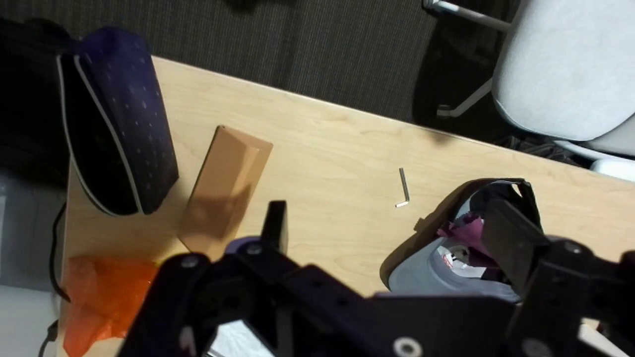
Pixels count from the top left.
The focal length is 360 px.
The starry zip pouch at (113, 109) length? A rough figure will do.
It's 18 cm long.
Need depth of the starry zip pouch at (113, 109) from the camera. A rough figure will do.
32 cm from the camera.
